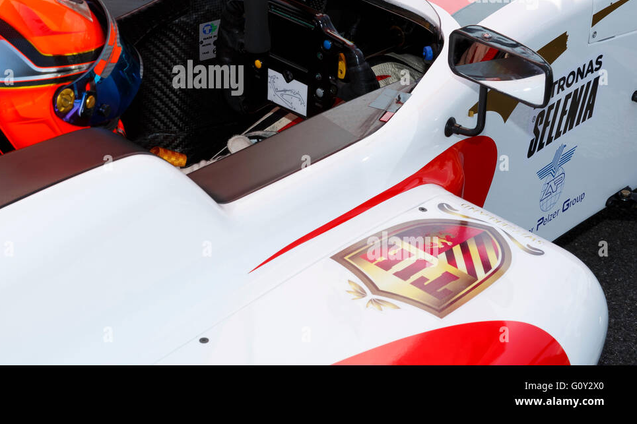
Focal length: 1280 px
Need depth of the mirror housing @ 500,64 from the camera. (in meters) A rough figure will do. Use a full sentence. The camera sees the mirror housing @ 500,64 at a depth of 1.6 m.
